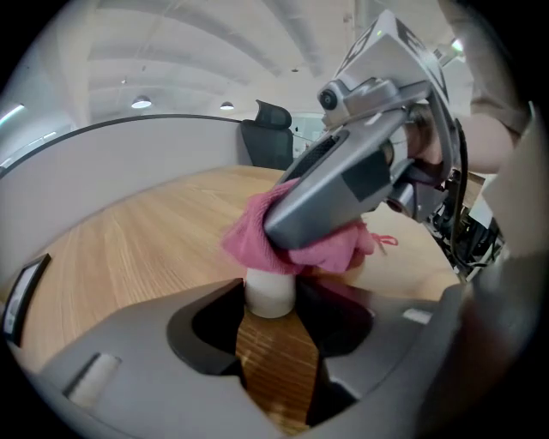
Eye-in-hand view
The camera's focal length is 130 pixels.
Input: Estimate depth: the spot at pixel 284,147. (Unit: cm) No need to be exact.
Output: Roughly 91cm.
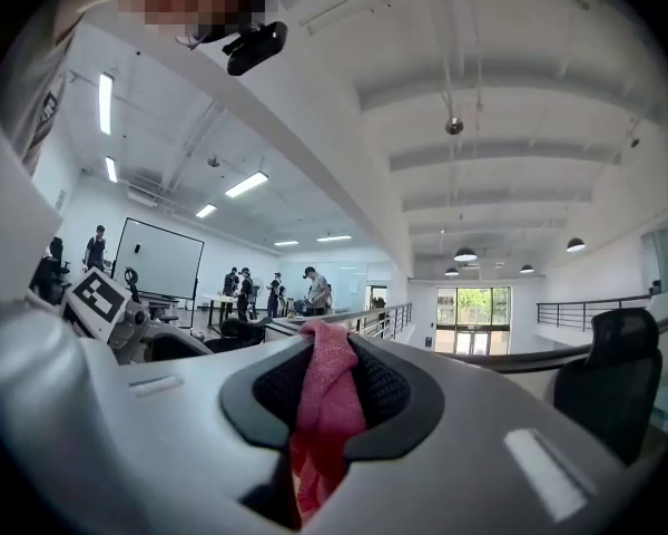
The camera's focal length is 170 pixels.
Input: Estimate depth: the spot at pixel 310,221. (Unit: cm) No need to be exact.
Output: Roughly 583cm.
